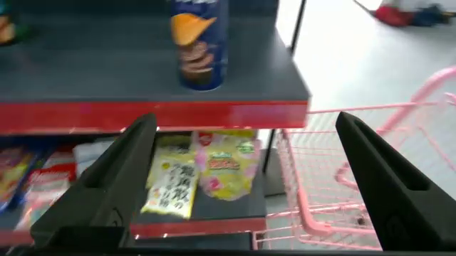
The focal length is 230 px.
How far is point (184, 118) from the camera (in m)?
0.317
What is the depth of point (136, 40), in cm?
43.1
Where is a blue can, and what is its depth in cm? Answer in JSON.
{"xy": [200, 15], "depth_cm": 24.6}
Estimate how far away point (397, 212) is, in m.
0.077
